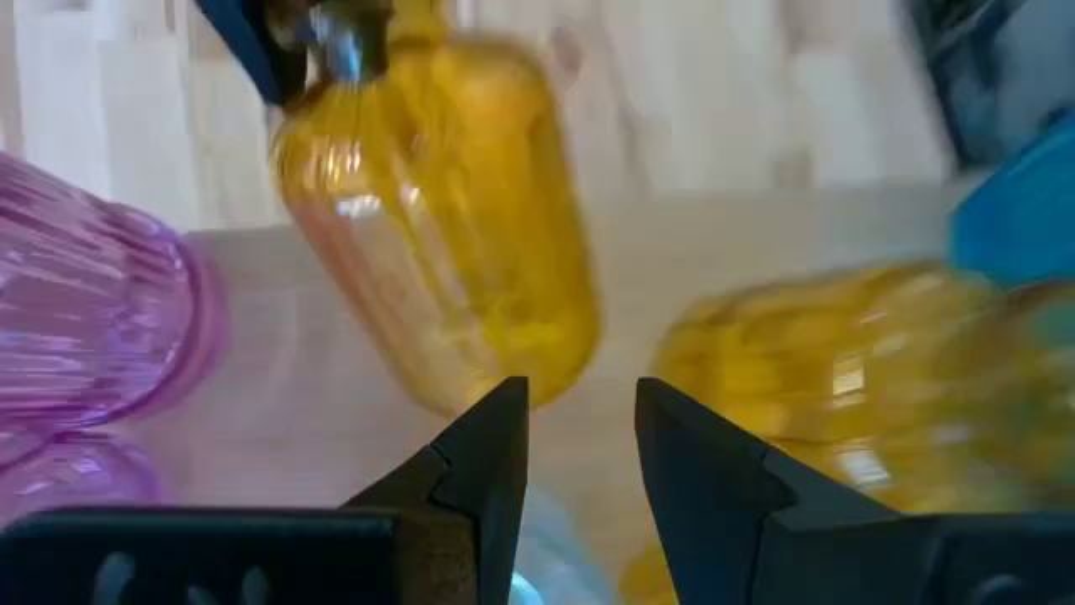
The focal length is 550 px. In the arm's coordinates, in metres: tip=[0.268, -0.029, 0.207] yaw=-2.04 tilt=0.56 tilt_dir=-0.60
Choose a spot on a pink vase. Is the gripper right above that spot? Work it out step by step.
Pink vase: at (113, 318)
Spot straight below the gripper: (554, 409)
Gap right in the image ≈ -0.108 m
Gap up in the image ≈ 0.019 m
Image right, in the arm's axes = (cos(yaw), sin(yaw)) = (cos(-2.04), sin(-2.04)) = (-0.452, -0.892)
Image up, in the arm's axes = (-sin(yaw), cos(yaw)) = (0.892, -0.452)
Move = gap right × image right + gap up × image up = -0.108 × (-0.452, -0.892) + 0.019 × (0.892, -0.452) = (0.066, 0.088) m
Target = tip + move = (0.268, -0.029) + (0.066, 0.088) = (0.334, 0.059) m
Distance to move = √(0.066² + 0.088²) = 0.110 m
Lined up (within 0.02 m)? 0.110 ≥ 0.02, so no
